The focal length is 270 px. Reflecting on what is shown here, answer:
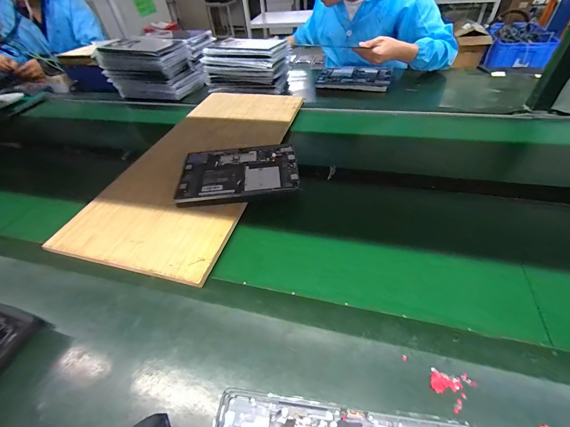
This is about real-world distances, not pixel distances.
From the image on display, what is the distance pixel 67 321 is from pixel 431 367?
539 millimetres

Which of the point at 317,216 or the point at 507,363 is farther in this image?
the point at 317,216

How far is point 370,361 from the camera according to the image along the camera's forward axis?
0.357 meters

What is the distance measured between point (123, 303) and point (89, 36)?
167.0 cm

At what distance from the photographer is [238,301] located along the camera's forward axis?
426 millimetres

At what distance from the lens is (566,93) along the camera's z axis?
4.033 ft

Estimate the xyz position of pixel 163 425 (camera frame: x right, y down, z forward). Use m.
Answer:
(-0.111, 0.195, 0.251)

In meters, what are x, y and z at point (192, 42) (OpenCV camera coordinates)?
(-0.340, -0.629, 1.004)

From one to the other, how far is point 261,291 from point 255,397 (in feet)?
0.514

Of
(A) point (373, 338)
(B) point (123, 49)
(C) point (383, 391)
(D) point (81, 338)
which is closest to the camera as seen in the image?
(C) point (383, 391)

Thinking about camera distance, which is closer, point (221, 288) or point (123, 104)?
point (221, 288)

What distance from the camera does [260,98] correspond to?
917mm

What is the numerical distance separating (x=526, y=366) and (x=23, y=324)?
0.706 metres

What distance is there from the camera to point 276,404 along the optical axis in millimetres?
300

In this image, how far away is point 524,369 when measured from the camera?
33.4 centimetres

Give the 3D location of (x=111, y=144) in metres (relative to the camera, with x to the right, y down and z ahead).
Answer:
(-0.625, -0.248, 0.982)

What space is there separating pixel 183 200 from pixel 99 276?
19.4cm

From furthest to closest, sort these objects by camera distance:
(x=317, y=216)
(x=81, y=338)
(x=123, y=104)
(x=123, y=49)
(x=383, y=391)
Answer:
1. (x=123, y=104)
2. (x=123, y=49)
3. (x=317, y=216)
4. (x=81, y=338)
5. (x=383, y=391)

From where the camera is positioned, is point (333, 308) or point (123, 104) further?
point (123, 104)

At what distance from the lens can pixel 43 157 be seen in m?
0.877

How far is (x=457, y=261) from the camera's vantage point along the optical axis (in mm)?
464

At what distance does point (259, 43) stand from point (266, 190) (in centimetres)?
86.3

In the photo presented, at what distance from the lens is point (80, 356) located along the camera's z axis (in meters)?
0.406
